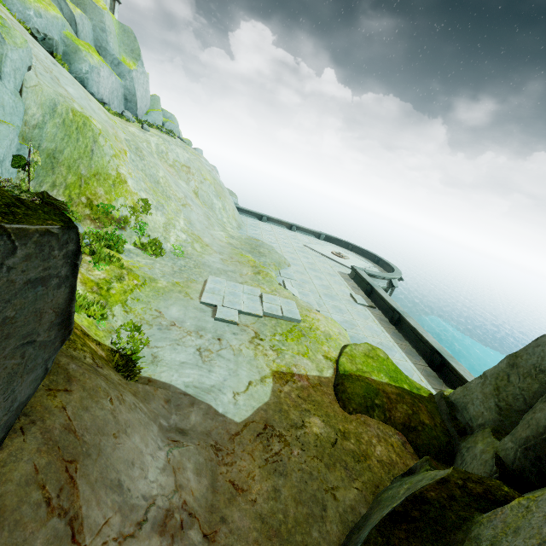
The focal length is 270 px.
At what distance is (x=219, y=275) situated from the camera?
12734 mm

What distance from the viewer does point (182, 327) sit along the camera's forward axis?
8.55 meters

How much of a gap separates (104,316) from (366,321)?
41.3ft

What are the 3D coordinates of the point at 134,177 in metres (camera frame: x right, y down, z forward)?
(-6.86, -4.75, 13.51)

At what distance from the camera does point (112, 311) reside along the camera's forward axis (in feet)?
25.7

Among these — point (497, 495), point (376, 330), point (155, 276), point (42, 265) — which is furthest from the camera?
point (376, 330)

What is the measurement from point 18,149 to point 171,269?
713 cm

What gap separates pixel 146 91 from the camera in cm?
2527

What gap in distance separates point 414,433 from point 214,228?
1551 centimetres

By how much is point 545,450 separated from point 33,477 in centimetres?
777

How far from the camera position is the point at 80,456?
111 inches

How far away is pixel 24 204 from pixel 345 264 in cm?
2527

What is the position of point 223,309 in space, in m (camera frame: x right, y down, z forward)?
(-1.78, 1.32, 9.91)

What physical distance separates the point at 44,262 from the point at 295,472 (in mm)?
5776

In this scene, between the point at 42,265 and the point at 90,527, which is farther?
the point at 90,527

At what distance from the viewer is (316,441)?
621 centimetres

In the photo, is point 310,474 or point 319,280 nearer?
point 310,474

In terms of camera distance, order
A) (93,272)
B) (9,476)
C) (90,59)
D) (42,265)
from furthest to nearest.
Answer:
1. (90,59)
2. (93,272)
3. (9,476)
4. (42,265)

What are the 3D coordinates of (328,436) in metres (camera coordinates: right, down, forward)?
(1.32, 3.86, 6.45)

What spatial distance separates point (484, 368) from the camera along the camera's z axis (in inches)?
1710

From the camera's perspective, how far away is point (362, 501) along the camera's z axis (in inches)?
209

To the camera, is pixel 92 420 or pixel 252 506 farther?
pixel 252 506

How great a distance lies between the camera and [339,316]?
14523 millimetres
